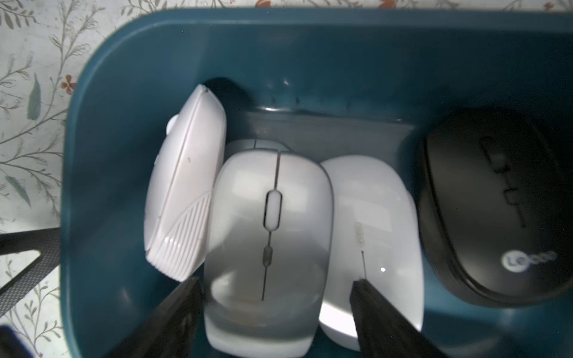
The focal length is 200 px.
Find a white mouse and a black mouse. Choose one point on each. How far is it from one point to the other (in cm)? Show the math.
White mouse: at (271, 206), depth ≈ 8.5 cm
Black mouse: at (496, 218), depth ≈ 10.0 cm
Difference in the image plane ≈ 11.2 cm
Depth difference = 10.0 - 8.5 = 1.5 cm
Distance = √(difference in the image plane² + depth difference²) = √(11.2² + 1.5²) = 11.3 cm
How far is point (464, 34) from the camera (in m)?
0.067
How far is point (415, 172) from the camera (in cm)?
12.2
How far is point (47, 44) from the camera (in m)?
0.161
